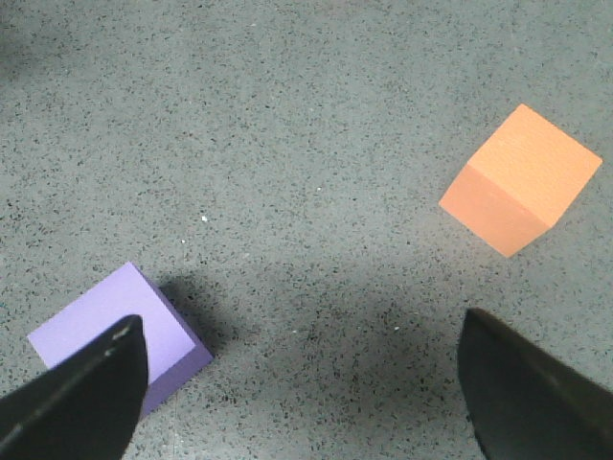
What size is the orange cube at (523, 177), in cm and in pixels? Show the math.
Real span ≈ 8.3 cm
Opposite edges: (479, 235), (560, 129)
Span in pixels = √((560 − 479)² + (235 − 129)²) = 133 px
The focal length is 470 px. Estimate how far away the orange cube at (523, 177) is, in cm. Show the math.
Depth = focal length × real span ÷ span in pixels = 470 × 8.3 ÷ 133 = 29.3 cm
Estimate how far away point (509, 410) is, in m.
0.094
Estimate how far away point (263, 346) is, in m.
0.298
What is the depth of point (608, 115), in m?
0.373
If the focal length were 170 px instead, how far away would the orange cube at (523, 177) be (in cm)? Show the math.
Depth = focal length × real span ÷ span in pixels = 170 × 8.3 ÷ 133 = 10.6 cm
